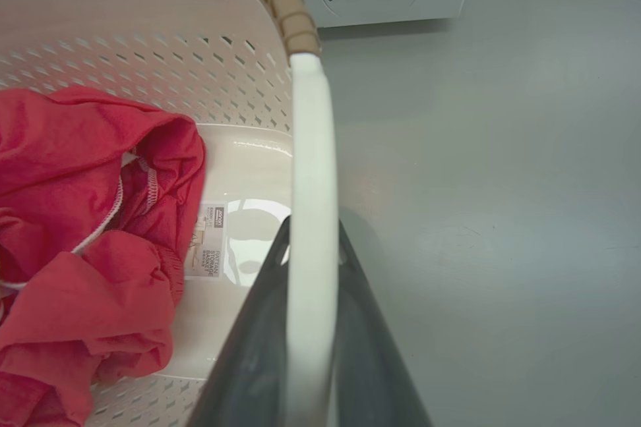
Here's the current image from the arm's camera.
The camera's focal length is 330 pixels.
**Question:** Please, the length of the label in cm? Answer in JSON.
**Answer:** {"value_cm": 4.9}

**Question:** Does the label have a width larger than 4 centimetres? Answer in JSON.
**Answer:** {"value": false}

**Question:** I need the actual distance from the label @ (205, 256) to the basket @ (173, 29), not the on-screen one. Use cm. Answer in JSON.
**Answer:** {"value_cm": 12.9}

